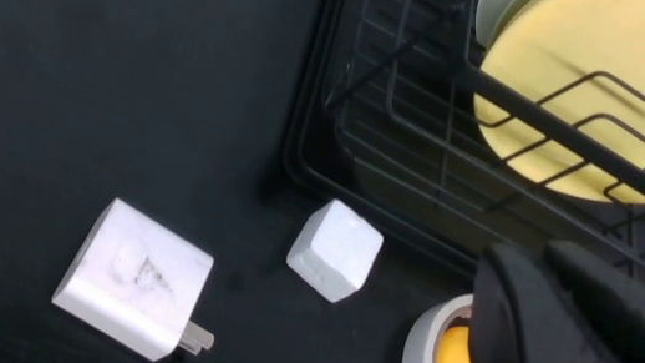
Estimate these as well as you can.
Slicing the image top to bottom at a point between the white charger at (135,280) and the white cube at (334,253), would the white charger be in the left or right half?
left
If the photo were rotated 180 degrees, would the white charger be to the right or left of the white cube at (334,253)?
right
